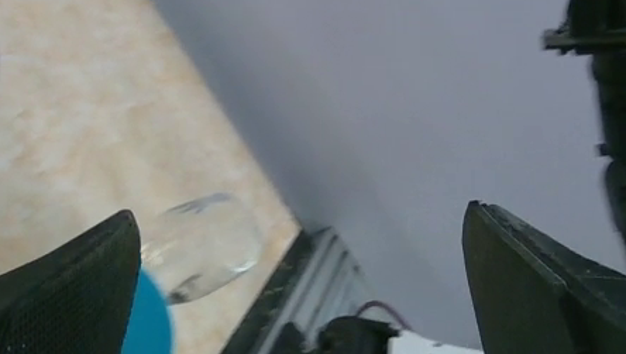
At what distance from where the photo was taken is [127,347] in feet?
1.168

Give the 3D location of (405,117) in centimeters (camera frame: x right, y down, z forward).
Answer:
(12.5, -8.1, 83.0)

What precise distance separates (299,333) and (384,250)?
23.3cm

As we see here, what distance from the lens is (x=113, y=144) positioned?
0.627 m

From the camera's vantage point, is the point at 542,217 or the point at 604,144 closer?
the point at 604,144

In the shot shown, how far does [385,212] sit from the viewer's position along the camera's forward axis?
89.9 centimetres

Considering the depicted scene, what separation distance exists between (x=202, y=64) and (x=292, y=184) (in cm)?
22.3

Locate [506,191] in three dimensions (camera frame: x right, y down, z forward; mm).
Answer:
(262, 18, 830)

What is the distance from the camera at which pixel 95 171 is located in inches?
23.37

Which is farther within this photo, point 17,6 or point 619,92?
point 17,6

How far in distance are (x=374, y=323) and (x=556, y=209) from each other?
0.350 meters

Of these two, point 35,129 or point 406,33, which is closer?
point 35,129

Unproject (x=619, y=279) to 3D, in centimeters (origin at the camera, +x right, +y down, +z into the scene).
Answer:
(4.9, 1.6, 9.8)

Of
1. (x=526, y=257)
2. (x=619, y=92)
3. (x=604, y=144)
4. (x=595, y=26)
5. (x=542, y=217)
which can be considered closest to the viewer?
(x=526, y=257)

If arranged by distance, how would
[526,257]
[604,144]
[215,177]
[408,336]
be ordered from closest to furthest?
[526,257] < [604,144] < [408,336] < [215,177]

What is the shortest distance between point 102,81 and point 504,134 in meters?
0.502

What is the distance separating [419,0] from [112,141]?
411mm

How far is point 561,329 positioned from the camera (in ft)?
0.307

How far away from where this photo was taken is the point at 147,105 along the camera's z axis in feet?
2.291

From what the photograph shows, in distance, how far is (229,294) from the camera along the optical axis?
684mm

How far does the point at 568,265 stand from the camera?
0.104 metres

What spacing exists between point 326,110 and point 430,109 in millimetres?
146

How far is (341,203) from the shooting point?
3.002ft
